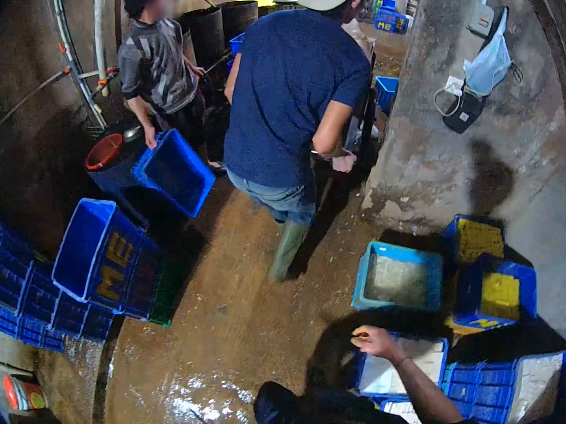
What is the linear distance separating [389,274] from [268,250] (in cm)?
78.2

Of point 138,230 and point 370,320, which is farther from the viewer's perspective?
point 370,320

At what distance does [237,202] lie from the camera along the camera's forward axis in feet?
5.97

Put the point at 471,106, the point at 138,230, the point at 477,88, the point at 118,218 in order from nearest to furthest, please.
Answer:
the point at 477,88
the point at 471,106
the point at 118,218
the point at 138,230

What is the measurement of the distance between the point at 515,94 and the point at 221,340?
1.99 meters

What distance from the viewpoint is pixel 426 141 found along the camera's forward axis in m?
1.01

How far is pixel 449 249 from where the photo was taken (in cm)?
111.6

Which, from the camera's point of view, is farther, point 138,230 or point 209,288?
point 209,288

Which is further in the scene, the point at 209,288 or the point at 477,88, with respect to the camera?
the point at 209,288

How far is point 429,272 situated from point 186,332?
4.885ft

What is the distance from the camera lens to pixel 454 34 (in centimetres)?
54.8

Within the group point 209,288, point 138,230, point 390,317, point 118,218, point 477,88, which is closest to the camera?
point 477,88

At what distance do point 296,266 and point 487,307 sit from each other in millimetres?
1149

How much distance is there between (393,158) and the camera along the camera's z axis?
1191 millimetres

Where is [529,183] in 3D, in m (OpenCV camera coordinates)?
(1.376, -0.163, 0.831)

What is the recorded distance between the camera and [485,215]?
1.18 meters

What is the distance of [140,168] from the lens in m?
1.12

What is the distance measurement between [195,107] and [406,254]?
62.17 inches

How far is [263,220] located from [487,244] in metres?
1.59

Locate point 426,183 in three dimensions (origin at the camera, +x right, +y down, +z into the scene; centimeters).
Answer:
(84.7, -17.0, 126.1)

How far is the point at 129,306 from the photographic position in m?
1.01

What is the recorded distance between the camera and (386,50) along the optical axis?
12.305 feet

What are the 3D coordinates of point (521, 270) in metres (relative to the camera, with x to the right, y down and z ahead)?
(1.314, 0.339, 0.828)
